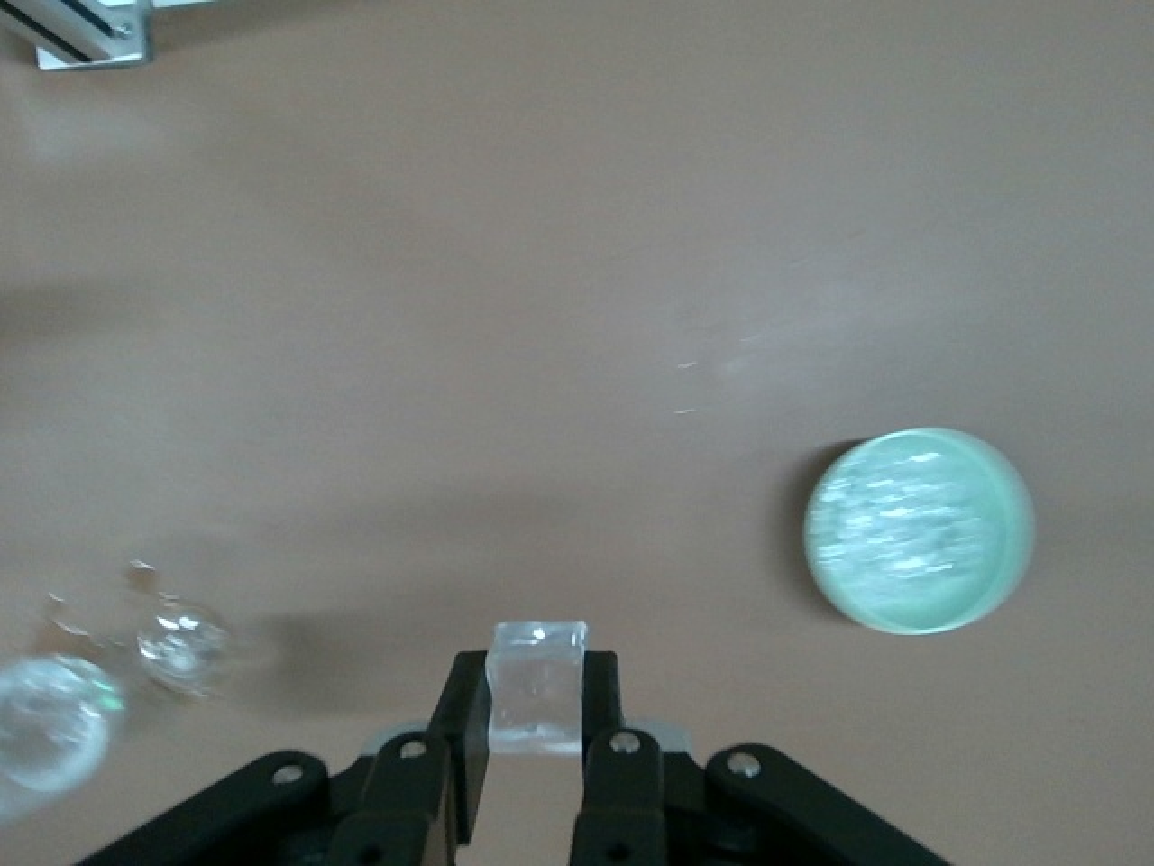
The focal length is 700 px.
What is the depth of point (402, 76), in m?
0.516
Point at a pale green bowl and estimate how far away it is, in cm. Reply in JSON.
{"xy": [920, 518], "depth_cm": 48.2}
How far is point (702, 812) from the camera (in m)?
0.106
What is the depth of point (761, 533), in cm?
51.1
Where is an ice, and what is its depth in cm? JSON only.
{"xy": [534, 663], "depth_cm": 14.3}
